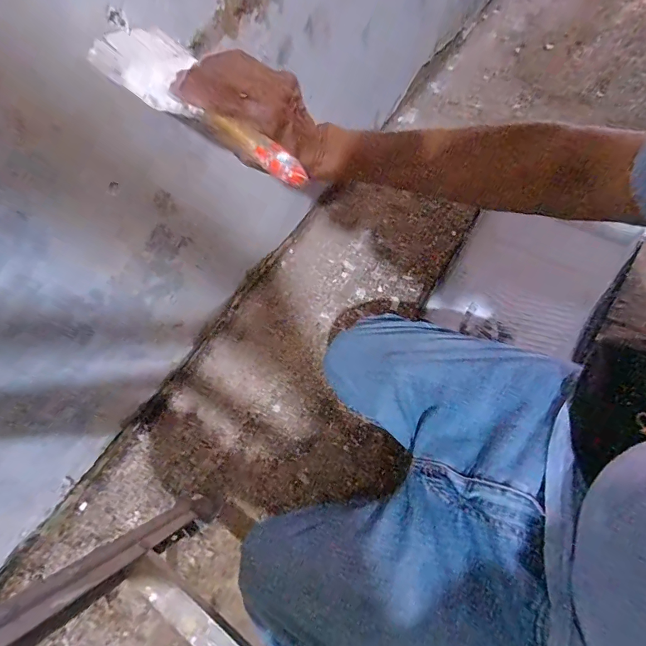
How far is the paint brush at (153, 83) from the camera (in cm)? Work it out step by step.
Edge pixels: (101, 38), (309, 180)
True span parallel to the image plane ≈ 20.1 cm
Apparent span = √((309 − 101)² + (180 − 38)²) = 252 px
Focal length ≈ 390 px
Distance = focal length × true span ÷ apparent span = 390 × 20.1 ÷ 252 = 31.1 cm
